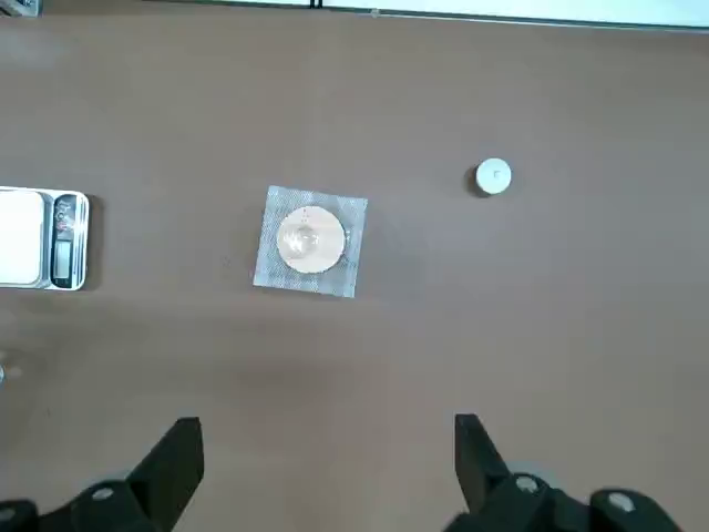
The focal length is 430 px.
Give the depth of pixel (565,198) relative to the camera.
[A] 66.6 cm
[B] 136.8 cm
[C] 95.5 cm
[A] 66.6 cm
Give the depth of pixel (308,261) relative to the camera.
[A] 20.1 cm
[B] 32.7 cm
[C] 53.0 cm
[C] 53.0 cm
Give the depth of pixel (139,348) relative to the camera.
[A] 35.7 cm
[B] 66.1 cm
[B] 66.1 cm
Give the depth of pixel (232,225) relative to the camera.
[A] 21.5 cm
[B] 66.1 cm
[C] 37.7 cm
[B] 66.1 cm
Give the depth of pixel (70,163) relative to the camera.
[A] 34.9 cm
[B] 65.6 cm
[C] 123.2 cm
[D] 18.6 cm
[B] 65.6 cm
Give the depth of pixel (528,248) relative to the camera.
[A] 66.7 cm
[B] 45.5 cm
[A] 66.7 cm
